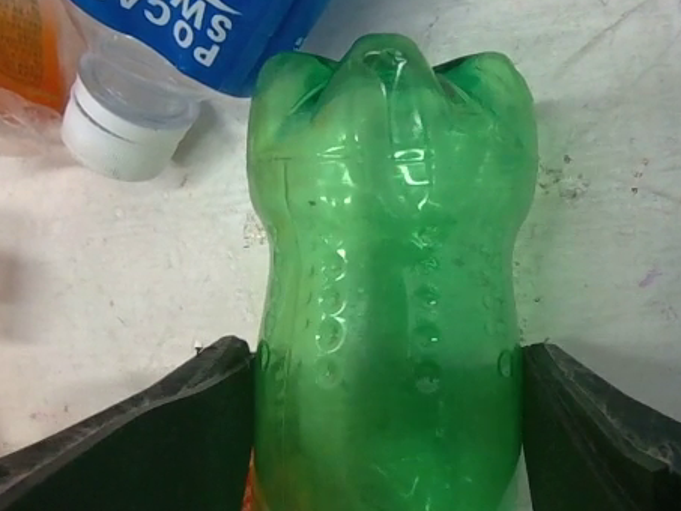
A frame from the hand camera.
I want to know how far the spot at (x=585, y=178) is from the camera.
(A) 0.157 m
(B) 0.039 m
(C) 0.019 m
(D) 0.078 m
A
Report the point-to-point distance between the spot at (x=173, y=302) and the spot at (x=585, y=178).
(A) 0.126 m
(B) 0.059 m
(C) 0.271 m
A
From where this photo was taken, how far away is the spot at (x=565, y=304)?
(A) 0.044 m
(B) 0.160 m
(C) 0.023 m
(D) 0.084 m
B
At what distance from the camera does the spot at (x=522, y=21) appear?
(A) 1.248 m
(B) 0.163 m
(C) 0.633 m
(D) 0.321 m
B
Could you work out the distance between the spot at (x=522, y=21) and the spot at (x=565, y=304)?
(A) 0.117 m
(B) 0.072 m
B
